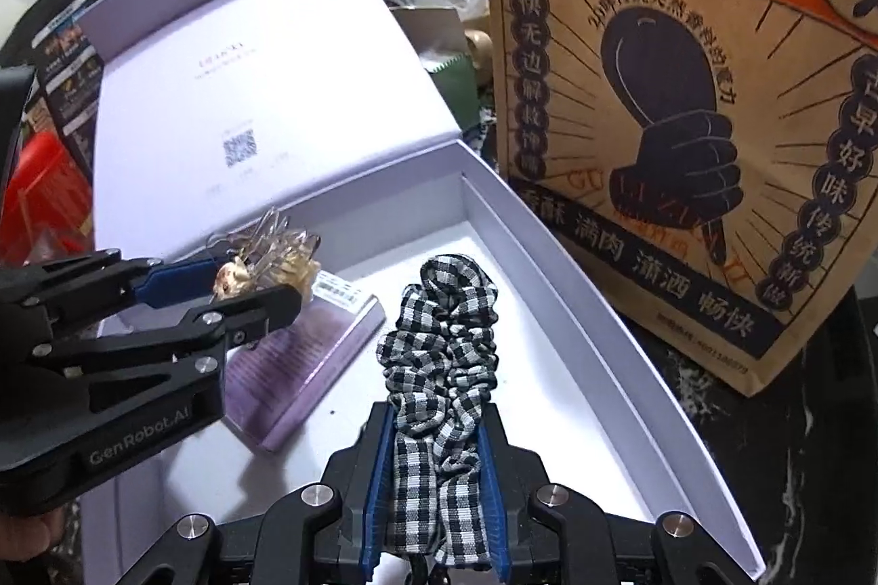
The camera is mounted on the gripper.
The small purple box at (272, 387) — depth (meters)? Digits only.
0.179

